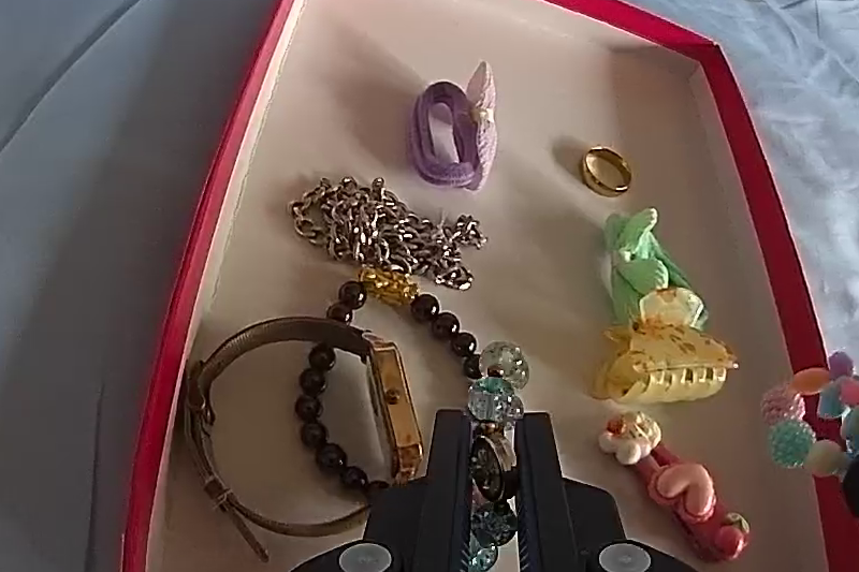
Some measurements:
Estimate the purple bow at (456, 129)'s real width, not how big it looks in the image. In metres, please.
Around 0.031 metres, I'd say.
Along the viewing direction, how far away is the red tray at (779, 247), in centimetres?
About 25.6 centimetres from the camera.
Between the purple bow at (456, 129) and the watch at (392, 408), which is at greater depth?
My answer is the purple bow.
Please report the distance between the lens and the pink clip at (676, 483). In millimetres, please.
Its depth is about 189 millimetres.
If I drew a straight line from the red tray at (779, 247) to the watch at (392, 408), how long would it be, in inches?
The distance is about 7.0 inches.
